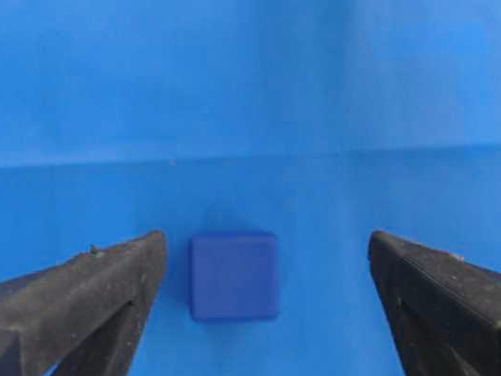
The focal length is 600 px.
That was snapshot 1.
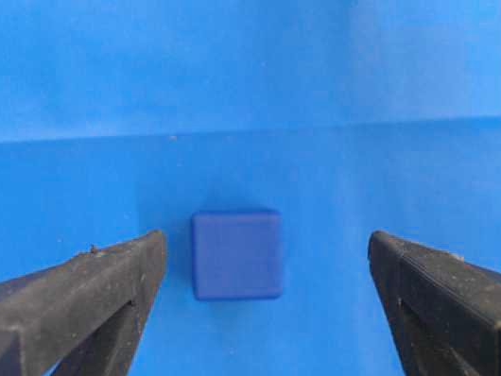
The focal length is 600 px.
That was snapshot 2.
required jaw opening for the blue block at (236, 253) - 0.04 metres.
